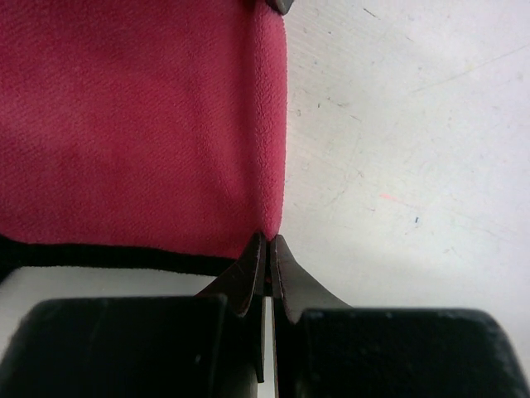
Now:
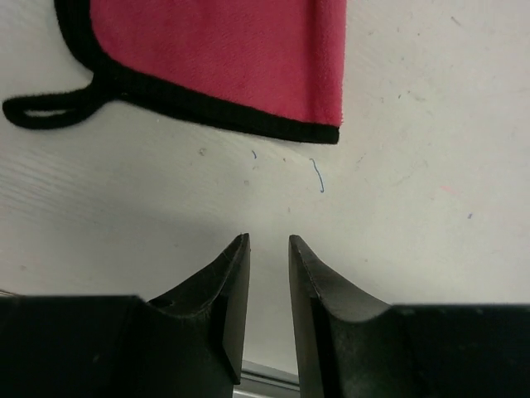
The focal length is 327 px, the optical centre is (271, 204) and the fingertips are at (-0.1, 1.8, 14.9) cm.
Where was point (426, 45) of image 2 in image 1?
[341, 43]
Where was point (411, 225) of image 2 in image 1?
[354, 242]
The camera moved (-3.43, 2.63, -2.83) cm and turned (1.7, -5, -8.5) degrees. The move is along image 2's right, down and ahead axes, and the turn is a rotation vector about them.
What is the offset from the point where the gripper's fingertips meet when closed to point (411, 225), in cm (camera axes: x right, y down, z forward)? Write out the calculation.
In image 1: (354, 242)
Lens distortion: small
Without the rotation = (354, 242) rotated by (-1.7, 5, 8.5) degrees = (378, 267)
Disparity in y = 267 - 225 = 42 px
Pixels from centre = 267 - 204 = 63 px
Depth = (focal length * move down - pixels from centre * move ahead) / disparity = (327 * 2.63 - 63 * (-2.83)) / 42 = (860.01 - (-178.29)) / 42 = 1038.3 / 42 = 24.7 cm
Right of the camera = (x - centre x) * depth / focal length = (411 - 271) * 24.7 / 327 = 10.6 cm
Down from the camera = (y - centre y) * depth / focal length = (225 - 204) * 24.7 / 327 = 1.6 cm
Offset = (right, down, depth) - fingertips = (10.6, 1.6, 24.7) - (-0.1, 1.8, 14.9) = (10.7, -0.2, 9.8) cm
If I closed now, would that point be between the fingertips? no
